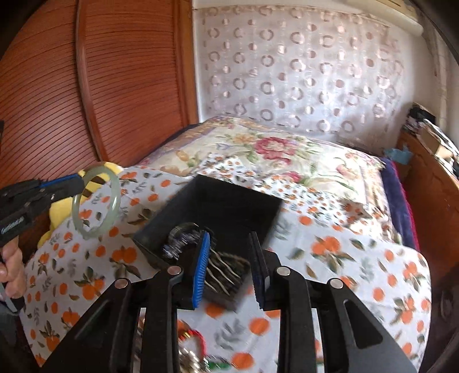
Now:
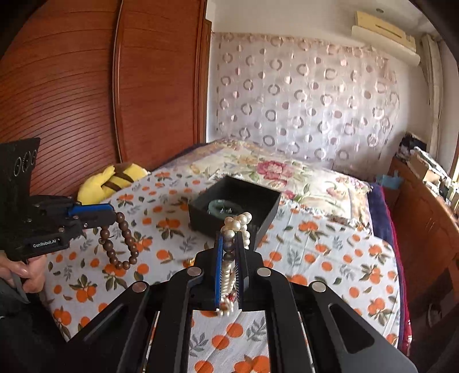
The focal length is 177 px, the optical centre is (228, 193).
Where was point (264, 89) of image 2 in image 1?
[257, 61]
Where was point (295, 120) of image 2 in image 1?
[293, 92]
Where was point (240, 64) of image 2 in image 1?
[228, 38]
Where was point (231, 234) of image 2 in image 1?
moved
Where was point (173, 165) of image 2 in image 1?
[158, 154]
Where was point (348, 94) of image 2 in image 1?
[349, 62]
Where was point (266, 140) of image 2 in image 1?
[264, 114]
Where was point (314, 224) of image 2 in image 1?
[335, 242]
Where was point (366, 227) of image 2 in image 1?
[383, 212]
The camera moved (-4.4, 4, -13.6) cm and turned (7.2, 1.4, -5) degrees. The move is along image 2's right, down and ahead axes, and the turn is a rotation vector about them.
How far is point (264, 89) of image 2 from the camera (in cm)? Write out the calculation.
Same point in image 1: (257, 61)
Lens distortion: too large to triangulate
Depth by eye ≈ 180.1 cm
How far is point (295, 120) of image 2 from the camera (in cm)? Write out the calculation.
Same point in image 1: (293, 92)
Lens distortion: too large to triangulate
Depth by eye ≈ 182.1 cm
